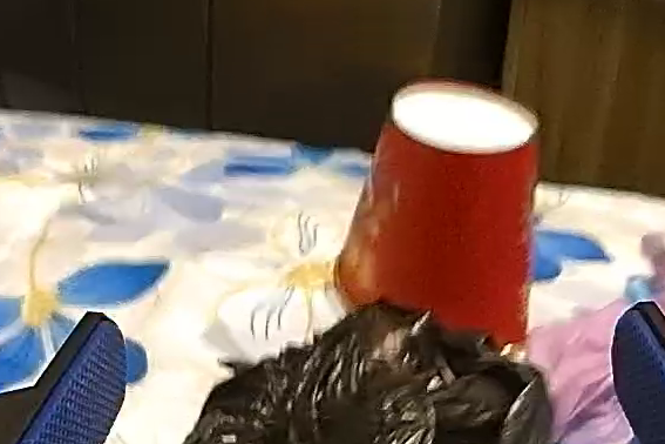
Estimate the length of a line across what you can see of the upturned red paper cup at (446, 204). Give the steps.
Physical span ~ 5.9 cm
Opposite edges: (367, 183), (531, 228)
Span in pixels = sqrt((531 - 367)**2 + (228 - 183)**2) = 170 px
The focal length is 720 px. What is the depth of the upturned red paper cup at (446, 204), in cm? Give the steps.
Depth = focal length * physical span / span in pixels = 720 * 5.9 / 170 = 25.0 cm
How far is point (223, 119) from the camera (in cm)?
103.5
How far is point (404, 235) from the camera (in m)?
0.243
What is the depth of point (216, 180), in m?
0.372
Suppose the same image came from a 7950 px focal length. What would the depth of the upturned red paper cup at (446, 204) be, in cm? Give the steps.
Depth = focal length * physical span / span in pixels = 7950 * 5.9 / 170 = 275.9 cm
